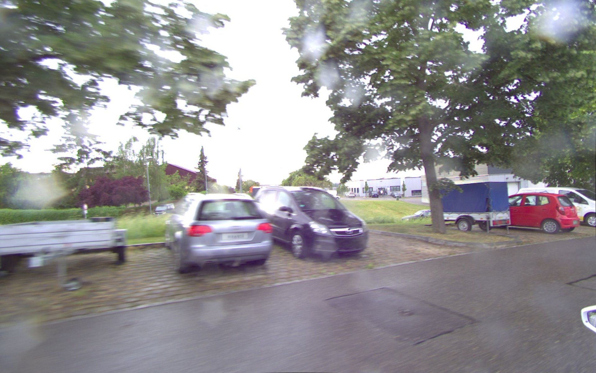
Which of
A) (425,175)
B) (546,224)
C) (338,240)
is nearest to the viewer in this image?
(338,240)

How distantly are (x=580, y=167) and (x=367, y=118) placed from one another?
12844 millimetres

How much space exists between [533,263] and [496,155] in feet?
16.8

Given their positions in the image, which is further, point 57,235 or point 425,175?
point 425,175

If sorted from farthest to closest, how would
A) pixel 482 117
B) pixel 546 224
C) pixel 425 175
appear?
pixel 546 224, pixel 425 175, pixel 482 117

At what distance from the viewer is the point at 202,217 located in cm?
517

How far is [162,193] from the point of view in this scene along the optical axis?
49.9 metres

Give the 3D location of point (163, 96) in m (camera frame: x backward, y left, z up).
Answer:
(-4.46, 1.99, 1.30)

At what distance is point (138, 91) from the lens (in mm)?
4326

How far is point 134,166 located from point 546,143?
4889 centimetres

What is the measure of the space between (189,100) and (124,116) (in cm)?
267

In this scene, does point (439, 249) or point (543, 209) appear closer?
point (439, 249)

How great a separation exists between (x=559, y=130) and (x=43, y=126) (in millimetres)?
16320

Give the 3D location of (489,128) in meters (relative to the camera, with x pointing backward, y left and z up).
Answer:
(-10.61, -6.57, 2.02)

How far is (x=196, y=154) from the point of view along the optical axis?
240ft

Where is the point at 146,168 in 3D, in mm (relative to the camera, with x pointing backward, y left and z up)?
(-42413, 21390, 2660)

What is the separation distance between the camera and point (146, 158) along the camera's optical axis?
1832 inches

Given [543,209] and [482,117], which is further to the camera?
[543,209]

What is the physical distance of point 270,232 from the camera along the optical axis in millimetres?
5702

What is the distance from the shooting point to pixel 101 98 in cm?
431

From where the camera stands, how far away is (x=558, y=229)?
462 inches

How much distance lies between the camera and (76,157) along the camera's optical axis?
39.7m

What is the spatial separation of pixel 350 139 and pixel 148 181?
4324cm
